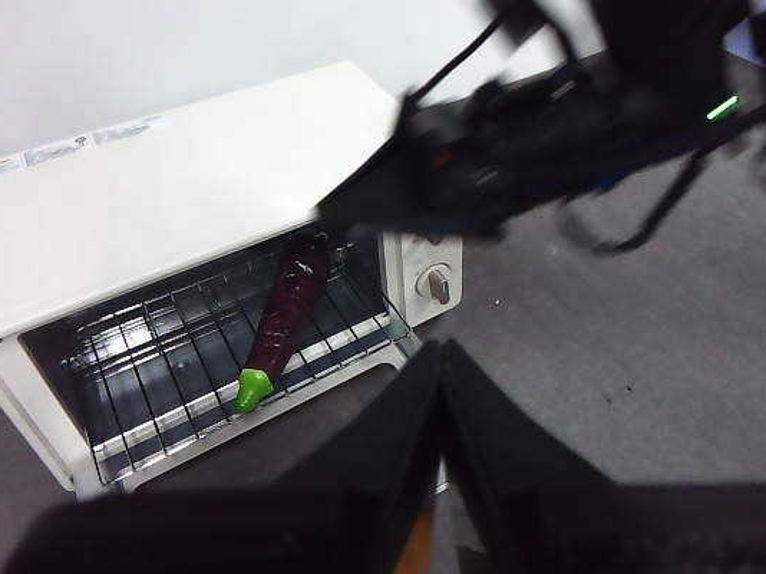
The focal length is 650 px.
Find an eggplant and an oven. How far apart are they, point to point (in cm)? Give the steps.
Eggplant: pixel (303, 266), depth ≈ 54.9 cm
Oven: pixel (131, 240), depth ≈ 45.1 cm
Difference in the image plane ≈ 10.0 cm
Depth difference = 54.9 − 45.1 = 9.8 cm
Total distance = √(difference in the image plane² + depth difference²) = √(10.0² + 9.8²) = 14.0 cm
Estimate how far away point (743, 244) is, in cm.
74.6
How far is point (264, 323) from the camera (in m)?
0.519
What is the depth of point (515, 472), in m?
0.081
